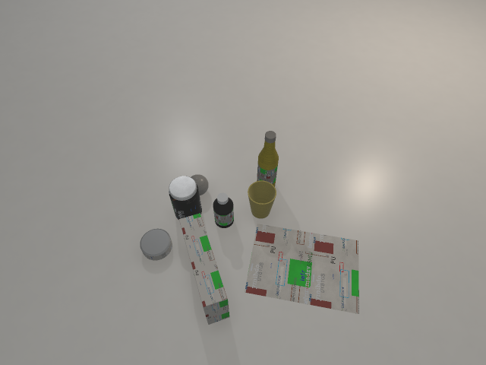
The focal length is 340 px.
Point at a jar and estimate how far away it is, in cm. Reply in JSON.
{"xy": [184, 197], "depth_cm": 92.2}
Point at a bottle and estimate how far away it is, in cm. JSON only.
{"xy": [268, 160], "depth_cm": 97.2}
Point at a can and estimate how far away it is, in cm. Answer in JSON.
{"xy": [156, 244], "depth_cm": 94.7}
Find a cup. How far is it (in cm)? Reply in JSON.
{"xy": [262, 196], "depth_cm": 104.4}
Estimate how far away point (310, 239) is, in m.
0.996
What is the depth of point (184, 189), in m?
0.936
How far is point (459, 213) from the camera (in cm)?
104.9
